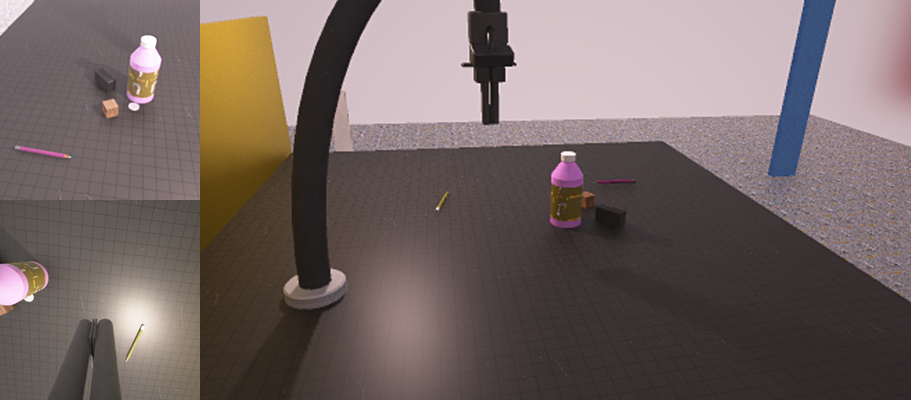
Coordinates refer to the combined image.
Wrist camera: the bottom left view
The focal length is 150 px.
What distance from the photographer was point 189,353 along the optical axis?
1.272 feet

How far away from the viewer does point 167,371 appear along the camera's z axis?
40.7cm

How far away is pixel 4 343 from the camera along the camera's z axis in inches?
15.79

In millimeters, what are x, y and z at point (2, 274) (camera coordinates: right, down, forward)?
(-143, -37, 223)

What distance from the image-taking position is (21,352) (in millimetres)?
407

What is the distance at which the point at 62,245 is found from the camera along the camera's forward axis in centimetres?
32.3

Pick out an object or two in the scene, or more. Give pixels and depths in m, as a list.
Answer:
- pen [135, 342]: 0.376 m
- coin [29, 298]: 0.359 m
- bottle [9, 283]: 0.226 m
- block [1, 309]: 0.342 m

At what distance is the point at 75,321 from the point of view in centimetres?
37.4

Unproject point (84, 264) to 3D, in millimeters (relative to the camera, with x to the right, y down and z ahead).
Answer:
(-36, -79, 332)

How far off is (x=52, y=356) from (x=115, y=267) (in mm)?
289

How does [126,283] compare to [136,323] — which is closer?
[126,283]

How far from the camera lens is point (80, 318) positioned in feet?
1.215

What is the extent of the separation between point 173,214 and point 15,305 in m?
0.405

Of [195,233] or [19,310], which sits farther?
[19,310]

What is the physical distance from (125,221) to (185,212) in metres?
0.122

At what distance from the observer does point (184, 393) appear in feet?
1.401

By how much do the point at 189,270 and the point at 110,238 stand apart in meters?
0.190
